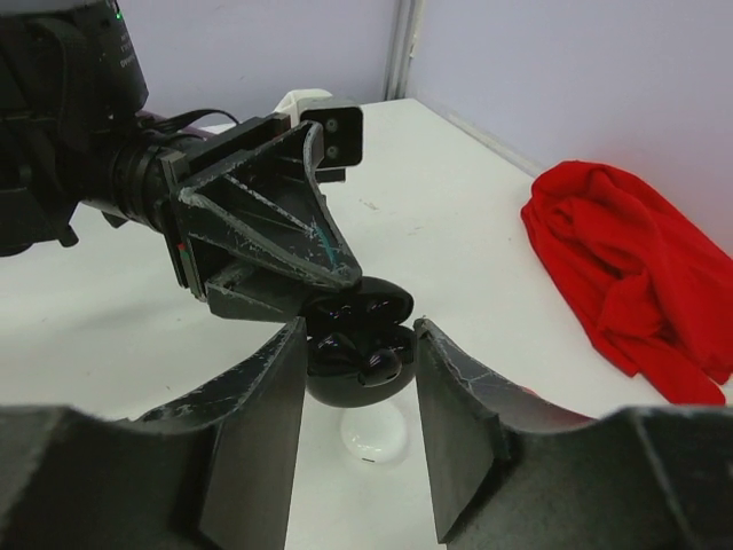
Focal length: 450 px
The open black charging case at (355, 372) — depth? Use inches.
6.6 in
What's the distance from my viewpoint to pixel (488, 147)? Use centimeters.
70.8 cm
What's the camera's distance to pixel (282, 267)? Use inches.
7.0 in
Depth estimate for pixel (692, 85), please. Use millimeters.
454 mm
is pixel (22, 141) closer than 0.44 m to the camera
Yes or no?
yes
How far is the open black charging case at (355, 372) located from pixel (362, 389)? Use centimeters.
1.0 cm
